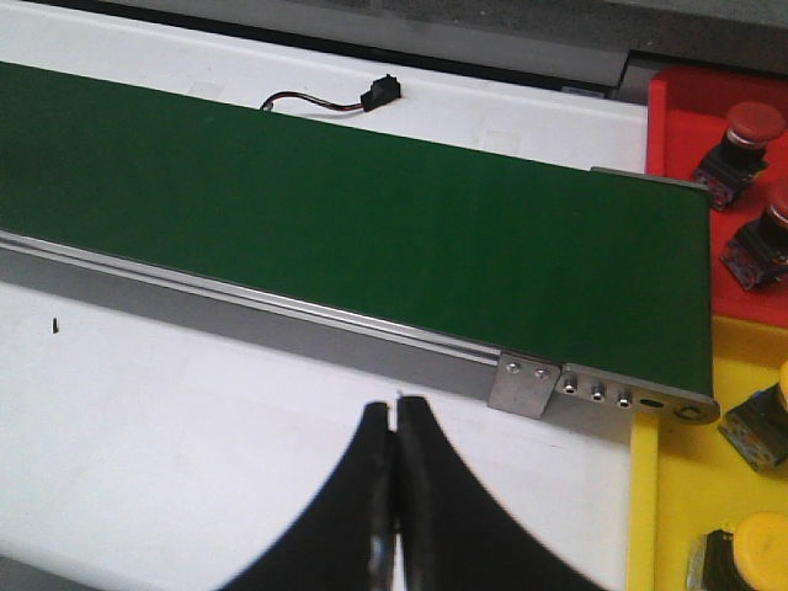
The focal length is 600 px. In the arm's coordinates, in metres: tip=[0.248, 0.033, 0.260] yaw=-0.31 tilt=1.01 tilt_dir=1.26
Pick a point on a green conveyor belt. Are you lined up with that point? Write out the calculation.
Green conveyor belt: at (559, 264)
Where the gripper would land if it went straight down: below the picture
Offset right in the picture: about 0.096 m
Offset up in the picture: about 0.184 m
Picture right, in the arm's axes = (cos(yaw), sin(yaw)) = (cos(-0.31), sin(-0.31)) = (0.952, -0.305)
Picture up, in the arm's axes = (-sin(yaw), cos(yaw)) = (0.305, 0.952)
Move = offset right * picture right + offset up * picture up = 0.096 * (0.952, -0.305) + 0.184 * (0.305, 0.952) = (0.148, 0.146) m
Target = tip + move = (0.248, 0.033) + (0.148, 0.146) = (0.396, 0.179) m
Distance to move = sqrt(0.148^2 + 0.146^2) = 0.208 m
Lined up (within 0.02 m)? 0.208 >= 0.02, so no
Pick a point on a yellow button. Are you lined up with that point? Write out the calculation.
Yellow button: at (761, 534)
Where the gripper would land if it went straight down: below the picture
Offset right in the picture: about 0.157 m
Offset up in the picture: about 0.028 m
Picture right, in the arm's axes = (cos(yaw), sin(yaw)) = (cos(-0.31), sin(-0.31)) = (0.952, -0.305)
Picture up, in the arm's axes = (-sin(yaw), cos(yaw)) = (0.305, 0.952)
Move = offset right * picture right + offset up * picture up = 0.157 * (0.952, -0.305) + 0.028 * (0.305, 0.952) = (0.158, -0.021) m
Target = tip + move = (0.248, 0.033) + (0.158, -0.021) = (0.406, 0.012) m
Distance to move = sqrt(0.158^2 + (-0.021)^2) = 0.159 m
Lined up (within 0.02 m)? 0.159 >= 0.02, so no
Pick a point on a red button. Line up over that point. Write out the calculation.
Red button: at (756, 122)
Where the gripper would land if it went straight down: below the picture
Offset right in the picture: about 0.248 m
Offset up in the picture: about 0.295 m
Picture right, in the arm's axes = (cos(yaw), sin(yaw)) = (cos(-0.31), sin(-0.31)) = (0.952, -0.305)
Picture up, in the arm's axes = (-sin(yaw), cos(yaw)) = (0.305, 0.952)
Move = offset right * picture right + offset up * picture up = 0.248 * (0.952, -0.305) + 0.295 * (0.305, 0.952) = (0.326, 0.205) m
Target = tip + move = (0.248, 0.033) + (0.326, 0.205) = (0.574, 0.238) m
Distance to move = sqrt(0.326^2 + 0.205^2) = 0.385 m
Lined up before moving (within 0.02 m)? 0.385 >= 0.02, so no
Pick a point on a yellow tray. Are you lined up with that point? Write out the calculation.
Yellow tray: at (693, 485)
Where the gripper would land if it went straight down: below the picture
Offset right in the picture: about 0.168 m
Offset up in the picture: about 0.075 m
Picture right, in the arm's axes = (cos(yaw), sin(yaw)) = (cos(-0.31), sin(-0.31)) = (0.952, -0.305)
Picture up, in the arm's axes = (-sin(yaw), cos(yaw)) = (0.305, 0.952)
Move = offset right * picture right + offset up * picture up = 0.168 * (0.952, -0.305) + 0.075 * (0.305, 0.952) = (0.183, 0.020) m
Target = tip + move = (0.248, 0.033) + (0.183, 0.020) = (0.431, 0.053) m
Distance to move = sqrt(0.183^2 + 0.020^2) = 0.184 m
Lined up (within 0.02 m)? 0.184 >= 0.02, so no
